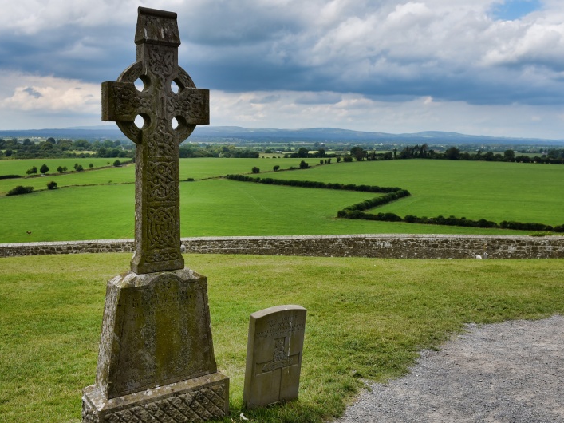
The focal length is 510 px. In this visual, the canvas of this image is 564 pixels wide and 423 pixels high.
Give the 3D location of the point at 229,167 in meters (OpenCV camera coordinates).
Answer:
(-6.70, -5.63, 64.26)

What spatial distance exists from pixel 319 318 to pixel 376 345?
1.79 m

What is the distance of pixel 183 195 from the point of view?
44.2 meters

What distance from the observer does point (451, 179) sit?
5845cm

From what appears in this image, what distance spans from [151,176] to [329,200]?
37508 millimetres

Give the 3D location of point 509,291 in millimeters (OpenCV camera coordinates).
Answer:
(5264, 1857, 11691)

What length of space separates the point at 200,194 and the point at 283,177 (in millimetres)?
12078

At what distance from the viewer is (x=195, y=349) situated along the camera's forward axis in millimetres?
5551

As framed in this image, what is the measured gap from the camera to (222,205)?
1534 inches

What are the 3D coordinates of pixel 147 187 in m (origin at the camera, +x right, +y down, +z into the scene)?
(-1.36, -0.25, 5.10)

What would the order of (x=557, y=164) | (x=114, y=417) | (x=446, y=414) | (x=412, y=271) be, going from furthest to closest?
(x=557, y=164)
(x=412, y=271)
(x=446, y=414)
(x=114, y=417)

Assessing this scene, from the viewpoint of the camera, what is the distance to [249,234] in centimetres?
2977

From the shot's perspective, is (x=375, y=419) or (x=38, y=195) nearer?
(x=375, y=419)

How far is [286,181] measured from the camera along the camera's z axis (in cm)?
5131

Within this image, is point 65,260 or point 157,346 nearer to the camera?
point 157,346

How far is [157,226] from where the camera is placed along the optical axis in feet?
17.1

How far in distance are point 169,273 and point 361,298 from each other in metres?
6.51

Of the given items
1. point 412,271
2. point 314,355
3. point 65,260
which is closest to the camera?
point 314,355

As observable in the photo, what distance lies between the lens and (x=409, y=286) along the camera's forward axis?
12209 millimetres

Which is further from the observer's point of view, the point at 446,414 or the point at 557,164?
the point at 557,164

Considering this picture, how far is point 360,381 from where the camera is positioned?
684 centimetres

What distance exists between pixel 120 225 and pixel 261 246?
1477cm

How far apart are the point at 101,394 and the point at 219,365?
264 cm
